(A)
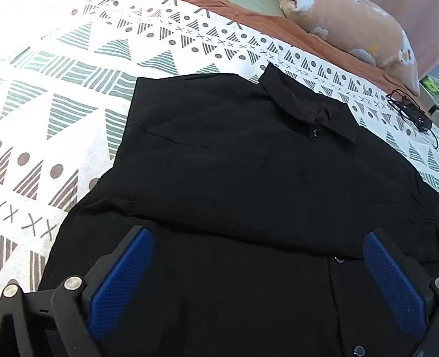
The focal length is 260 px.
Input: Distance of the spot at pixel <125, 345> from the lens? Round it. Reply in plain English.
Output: 13 cm from the camera.
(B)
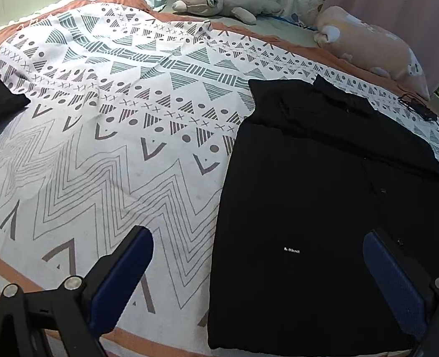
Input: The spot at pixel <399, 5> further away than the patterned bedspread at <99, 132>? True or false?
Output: true
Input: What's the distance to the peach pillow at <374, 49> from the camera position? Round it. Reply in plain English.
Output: Around 88 cm.
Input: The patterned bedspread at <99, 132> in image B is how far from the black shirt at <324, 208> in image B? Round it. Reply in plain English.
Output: Roughly 33 cm in a straight line.
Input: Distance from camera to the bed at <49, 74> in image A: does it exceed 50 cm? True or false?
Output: false
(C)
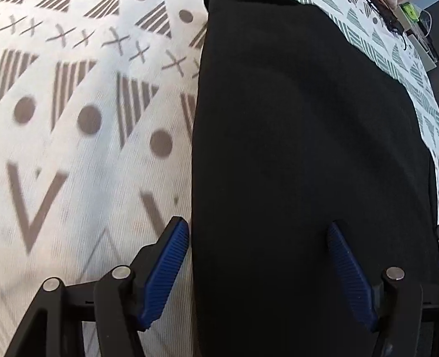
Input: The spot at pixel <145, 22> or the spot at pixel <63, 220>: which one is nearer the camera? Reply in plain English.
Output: That's the spot at pixel <63, 220>.
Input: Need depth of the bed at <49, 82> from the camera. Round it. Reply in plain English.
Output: Around 12 cm.
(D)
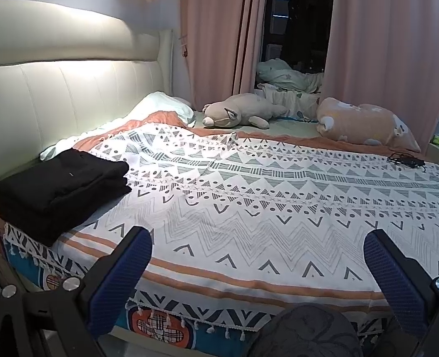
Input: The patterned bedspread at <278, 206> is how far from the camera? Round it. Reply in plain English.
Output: It's about 64 cm away.
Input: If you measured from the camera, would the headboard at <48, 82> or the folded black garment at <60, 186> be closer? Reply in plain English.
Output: The folded black garment, I think.
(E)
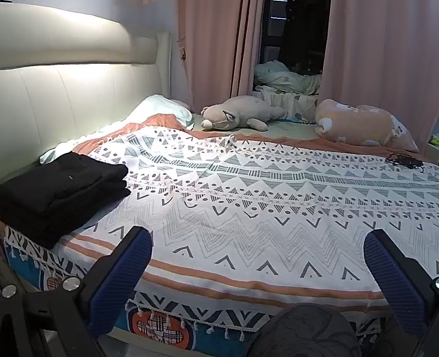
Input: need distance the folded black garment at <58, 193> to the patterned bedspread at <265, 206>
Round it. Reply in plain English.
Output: Roughly 50 cm.
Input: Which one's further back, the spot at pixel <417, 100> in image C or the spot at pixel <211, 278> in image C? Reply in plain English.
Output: The farther one is the spot at pixel <417, 100> in image C.
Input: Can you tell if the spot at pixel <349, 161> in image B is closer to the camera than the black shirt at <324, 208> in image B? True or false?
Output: false
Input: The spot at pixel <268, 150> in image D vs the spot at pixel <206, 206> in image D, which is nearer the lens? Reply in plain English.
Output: The spot at pixel <206, 206> in image D, by the look of it.
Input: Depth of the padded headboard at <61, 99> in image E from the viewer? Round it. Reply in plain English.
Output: Approximately 89 cm.
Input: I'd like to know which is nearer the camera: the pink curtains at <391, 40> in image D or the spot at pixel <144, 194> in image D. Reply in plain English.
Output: I'd say the spot at pixel <144, 194> in image D.
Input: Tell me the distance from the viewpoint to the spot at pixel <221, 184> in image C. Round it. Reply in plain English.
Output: Somewhere near 12 cm.
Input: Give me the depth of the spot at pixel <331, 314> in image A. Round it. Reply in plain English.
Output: The depth is 19 cm.
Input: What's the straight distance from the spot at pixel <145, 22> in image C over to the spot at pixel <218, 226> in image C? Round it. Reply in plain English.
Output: Around 16 cm.
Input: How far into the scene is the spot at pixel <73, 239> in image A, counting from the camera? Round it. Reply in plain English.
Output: Approximately 17 cm.
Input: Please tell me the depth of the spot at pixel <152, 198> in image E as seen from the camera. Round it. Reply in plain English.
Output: The depth is 66 cm.
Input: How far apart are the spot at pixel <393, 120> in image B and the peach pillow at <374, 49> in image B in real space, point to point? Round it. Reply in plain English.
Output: Roughly 54 cm in a straight line.
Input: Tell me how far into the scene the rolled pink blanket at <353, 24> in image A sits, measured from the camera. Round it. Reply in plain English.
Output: 65 cm from the camera.
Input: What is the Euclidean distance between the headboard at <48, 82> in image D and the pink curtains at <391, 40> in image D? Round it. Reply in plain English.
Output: I get 219 cm.
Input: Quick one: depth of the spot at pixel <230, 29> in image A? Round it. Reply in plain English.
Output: Roughly 49 cm from the viewpoint.
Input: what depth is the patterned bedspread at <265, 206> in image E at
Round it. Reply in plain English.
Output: Depth: 65 cm.
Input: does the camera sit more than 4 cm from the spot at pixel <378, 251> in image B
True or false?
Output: true
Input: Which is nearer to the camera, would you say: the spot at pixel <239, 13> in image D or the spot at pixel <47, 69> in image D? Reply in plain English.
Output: The nearer one is the spot at pixel <47, 69> in image D.
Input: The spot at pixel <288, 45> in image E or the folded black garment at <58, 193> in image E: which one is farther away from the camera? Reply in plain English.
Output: That's the spot at pixel <288, 45> in image E.
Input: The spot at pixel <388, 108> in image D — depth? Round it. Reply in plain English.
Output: It's 161 cm away.
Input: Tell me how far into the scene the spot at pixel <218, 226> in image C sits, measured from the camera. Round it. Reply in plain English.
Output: 11 cm from the camera.
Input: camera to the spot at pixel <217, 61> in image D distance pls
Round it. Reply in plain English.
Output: Close to 179 cm.
